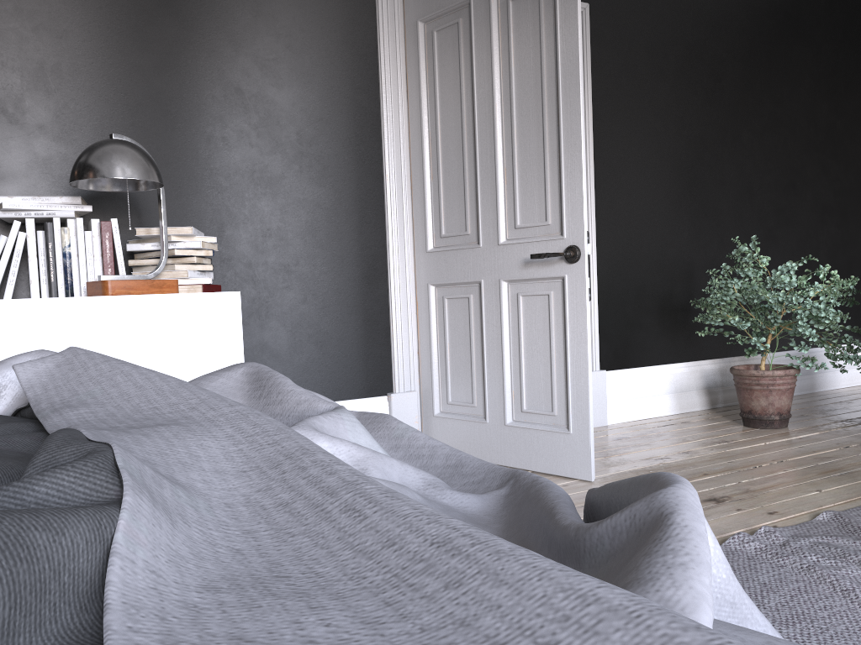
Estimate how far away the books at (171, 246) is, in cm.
311.7
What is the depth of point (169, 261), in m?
3.101
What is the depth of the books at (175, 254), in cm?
311.2
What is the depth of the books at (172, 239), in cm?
313.2
